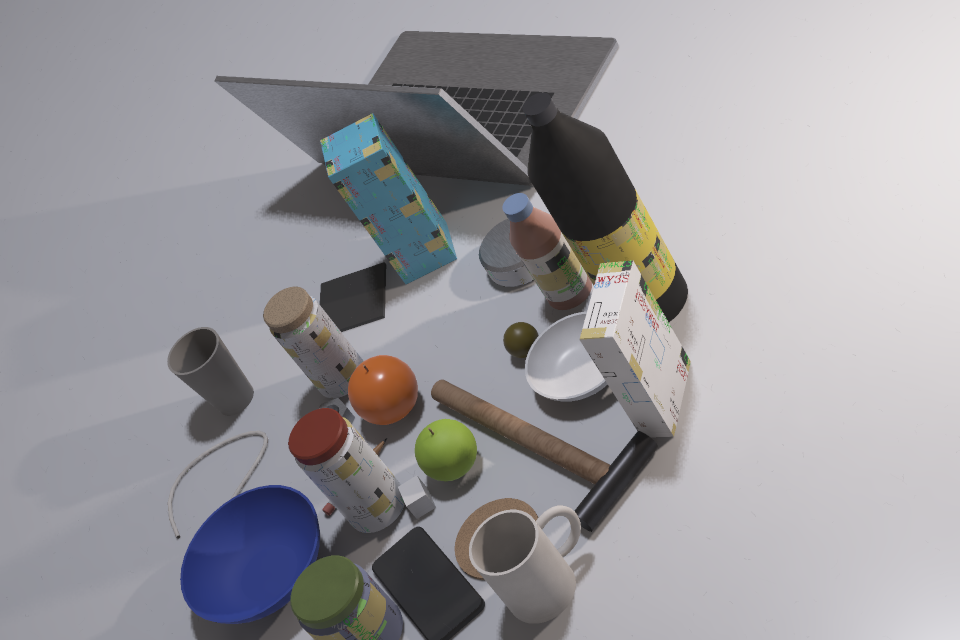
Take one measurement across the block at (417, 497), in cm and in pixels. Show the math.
Actual span ~ 3.9 cm
Edges: (407, 481), (426, 512)
Span in the image = sqrt((426 - 407)**2 + (512 - 481)**2) = 36 px
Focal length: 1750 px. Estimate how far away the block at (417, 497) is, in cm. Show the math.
Depth = focal length * actual span / span in the image = 1750 * 3.9 / 36 = 189.6 cm
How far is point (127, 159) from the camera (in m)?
2.520
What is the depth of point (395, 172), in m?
1.975
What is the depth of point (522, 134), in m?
2.153
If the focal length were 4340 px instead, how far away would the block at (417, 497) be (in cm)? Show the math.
Depth = focal length * actual span / span in the image = 4340 * 3.9 / 36 = 470.2 cm
